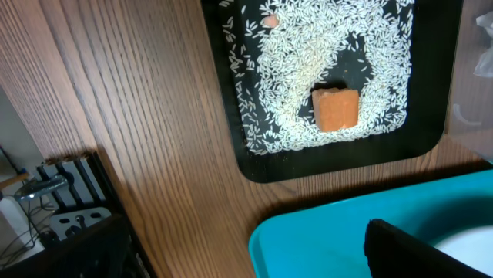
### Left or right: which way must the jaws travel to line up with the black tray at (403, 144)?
Right

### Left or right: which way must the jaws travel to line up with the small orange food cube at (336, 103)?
Right

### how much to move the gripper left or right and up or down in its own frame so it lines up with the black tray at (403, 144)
Right: 16.5 cm, then down: 4.7 cm

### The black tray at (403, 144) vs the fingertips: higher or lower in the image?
Higher

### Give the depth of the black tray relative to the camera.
26.3 cm

